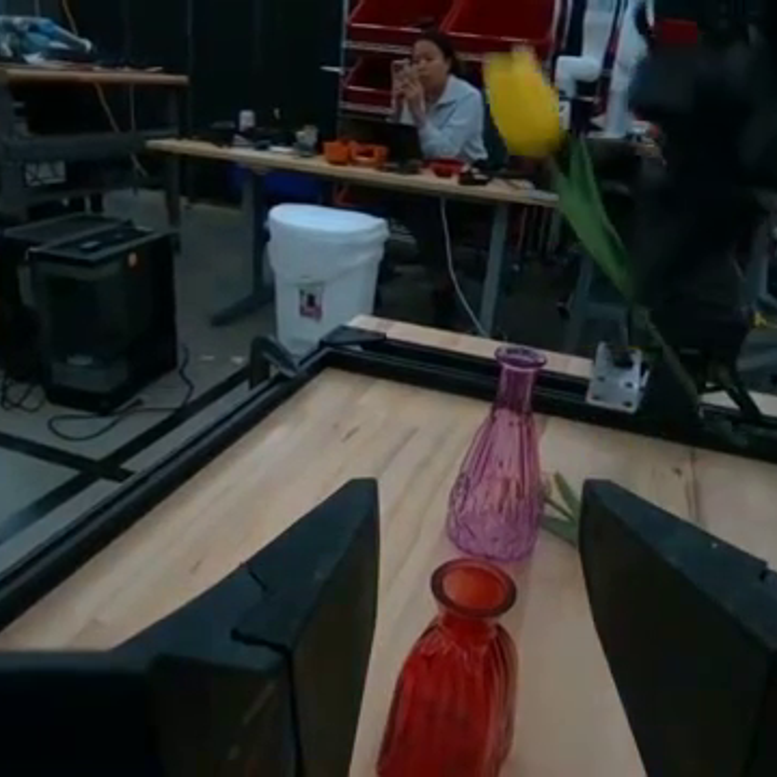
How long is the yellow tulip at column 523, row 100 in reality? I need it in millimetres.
50 mm

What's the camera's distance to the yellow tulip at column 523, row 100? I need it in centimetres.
35.2 cm

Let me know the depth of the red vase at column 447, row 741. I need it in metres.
0.311 m

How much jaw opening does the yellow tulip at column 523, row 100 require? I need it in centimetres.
3.4 cm

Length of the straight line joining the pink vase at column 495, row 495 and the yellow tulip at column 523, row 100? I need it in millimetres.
256 mm

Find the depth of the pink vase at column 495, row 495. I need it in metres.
0.486 m

